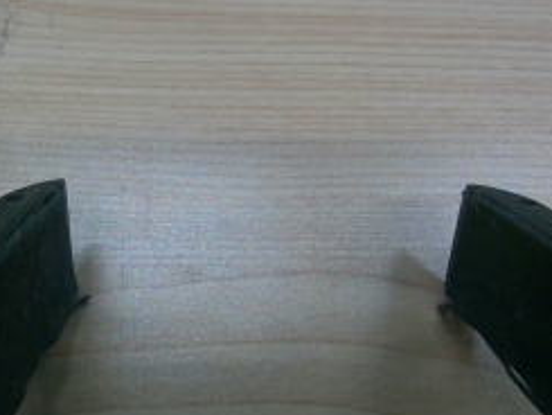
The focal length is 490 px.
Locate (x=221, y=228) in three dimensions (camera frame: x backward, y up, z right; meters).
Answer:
(-0.113, -0.005, -0.013)

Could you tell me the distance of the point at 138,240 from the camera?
0.359 feet

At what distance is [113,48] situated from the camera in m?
0.132

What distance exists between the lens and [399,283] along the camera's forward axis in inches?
4.41

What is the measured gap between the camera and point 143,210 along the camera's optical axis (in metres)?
0.113

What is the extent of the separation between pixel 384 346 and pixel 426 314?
0.040 feet

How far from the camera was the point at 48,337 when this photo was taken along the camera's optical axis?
0.255 feet

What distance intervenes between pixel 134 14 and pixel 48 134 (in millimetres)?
46

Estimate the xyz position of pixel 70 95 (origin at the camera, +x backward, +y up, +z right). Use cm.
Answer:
(-12.4, 3.0, -5.5)

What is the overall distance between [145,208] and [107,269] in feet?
0.055

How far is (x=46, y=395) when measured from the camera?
94mm

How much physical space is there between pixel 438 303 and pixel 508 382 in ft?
0.064

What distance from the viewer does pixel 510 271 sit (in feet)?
0.273

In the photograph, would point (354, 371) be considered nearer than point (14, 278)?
No

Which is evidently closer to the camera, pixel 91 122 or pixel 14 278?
pixel 14 278

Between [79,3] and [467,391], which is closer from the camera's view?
[467,391]

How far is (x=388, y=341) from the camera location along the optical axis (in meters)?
0.106

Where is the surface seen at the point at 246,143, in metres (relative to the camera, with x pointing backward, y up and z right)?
(-0.124, 0.016, -0.008)

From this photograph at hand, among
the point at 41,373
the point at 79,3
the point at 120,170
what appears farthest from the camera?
the point at 79,3

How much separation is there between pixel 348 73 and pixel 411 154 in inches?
1.14

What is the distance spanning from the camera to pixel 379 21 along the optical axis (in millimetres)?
145

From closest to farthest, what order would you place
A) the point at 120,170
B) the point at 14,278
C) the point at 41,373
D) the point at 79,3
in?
the point at 14,278 → the point at 41,373 → the point at 120,170 → the point at 79,3

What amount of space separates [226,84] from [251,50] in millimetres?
14
